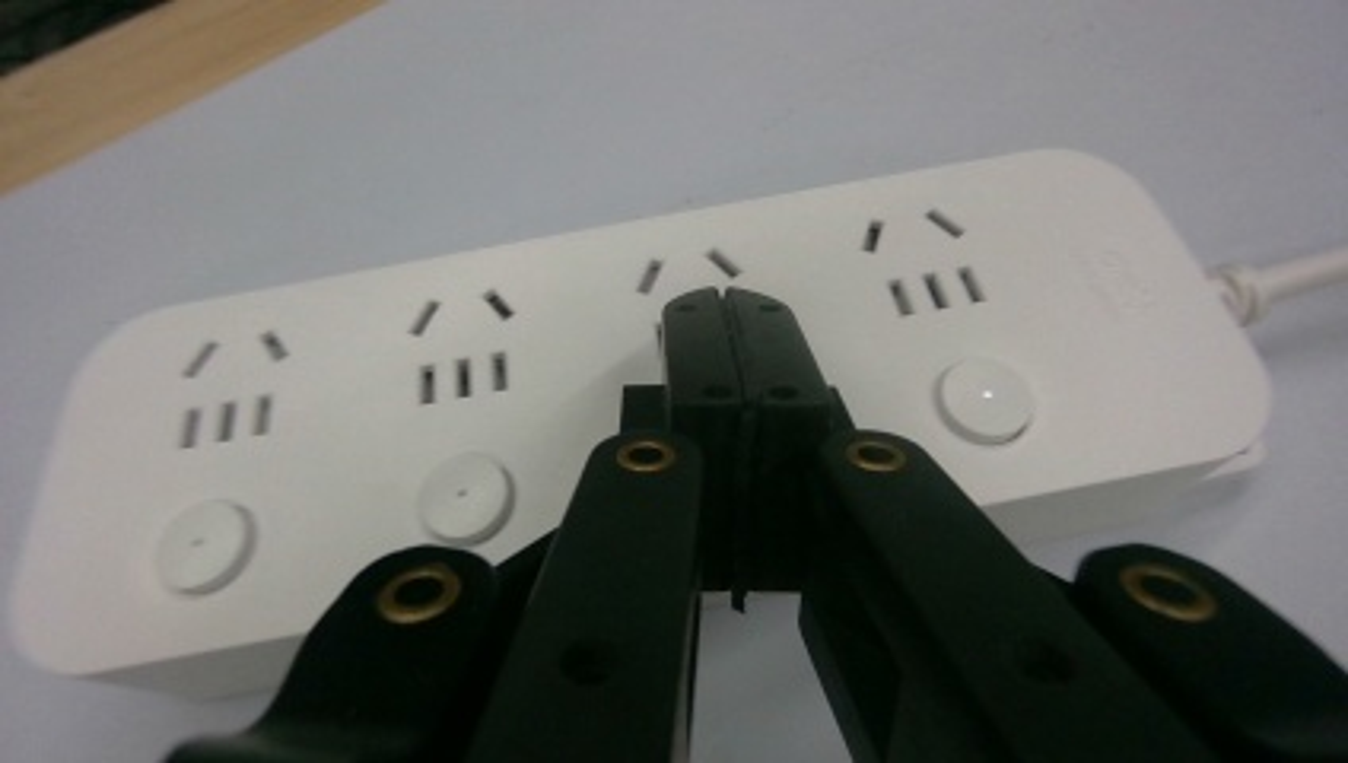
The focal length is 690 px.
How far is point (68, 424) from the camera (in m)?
0.123
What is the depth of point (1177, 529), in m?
0.132
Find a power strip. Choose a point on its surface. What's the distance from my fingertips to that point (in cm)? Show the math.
Where the fingertips would meet: pixel (735, 394), depth ≈ 11.2 cm
Power strip: pixel (1050, 287), depth ≈ 12.3 cm
Ahead = object depth − fingertip depth = 12.3 − 11.2 = 1.1 cm
Right of the fingertips ≈ 5.8 cm
Down from the fingertips ≈ -1.9 cm
Straight-line distance = √(ahead² + right² + down²) = √(1.1² + 5.8² + (-1.9)²) = 6.2 cm
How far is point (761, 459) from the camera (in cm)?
8.3
